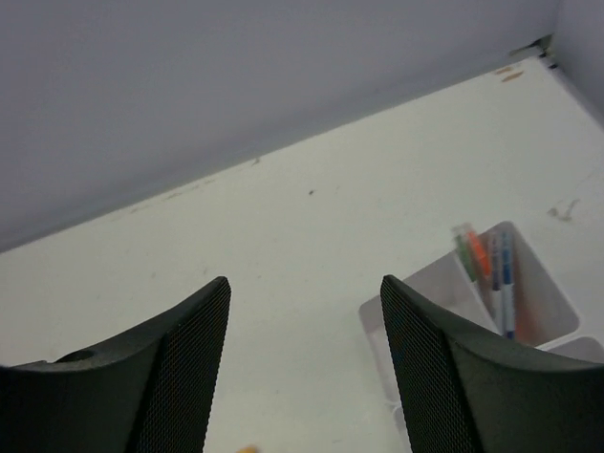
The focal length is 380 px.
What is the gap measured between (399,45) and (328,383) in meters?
0.461

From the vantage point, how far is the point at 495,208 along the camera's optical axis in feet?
1.443

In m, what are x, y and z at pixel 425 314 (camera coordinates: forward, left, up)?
(0.100, -0.033, -0.024)

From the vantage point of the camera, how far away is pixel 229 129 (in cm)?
60.5

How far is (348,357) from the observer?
0.407 m

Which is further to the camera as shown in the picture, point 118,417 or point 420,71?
point 420,71

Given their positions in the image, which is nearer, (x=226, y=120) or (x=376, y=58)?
(x=376, y=58)

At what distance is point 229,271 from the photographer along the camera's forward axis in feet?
1.699

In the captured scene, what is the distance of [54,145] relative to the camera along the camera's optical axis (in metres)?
0.577

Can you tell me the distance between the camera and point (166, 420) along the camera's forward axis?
3.34 inches

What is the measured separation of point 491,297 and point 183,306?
11.11 inches

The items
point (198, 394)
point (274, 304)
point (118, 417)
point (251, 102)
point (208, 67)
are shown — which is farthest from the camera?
point (251, 102)

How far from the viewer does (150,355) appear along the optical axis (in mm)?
77

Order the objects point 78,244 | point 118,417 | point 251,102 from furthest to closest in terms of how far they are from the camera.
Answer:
point 78,244 → point 251,102 → point 118,417

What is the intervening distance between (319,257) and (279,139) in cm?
24.2

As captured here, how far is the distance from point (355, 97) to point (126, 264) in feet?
1.460

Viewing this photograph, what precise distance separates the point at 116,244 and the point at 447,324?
0.630 metres

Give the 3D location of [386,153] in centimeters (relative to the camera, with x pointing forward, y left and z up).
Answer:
(53.5, -12.1, 10.4)

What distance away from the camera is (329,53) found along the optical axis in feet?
1.726

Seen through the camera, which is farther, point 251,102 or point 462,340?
point 251,102

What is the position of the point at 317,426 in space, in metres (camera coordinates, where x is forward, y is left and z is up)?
(0.380, -0.016, -0.205)

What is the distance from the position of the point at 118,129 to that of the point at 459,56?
1.734ft

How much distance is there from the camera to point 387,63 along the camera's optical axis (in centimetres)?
55.4
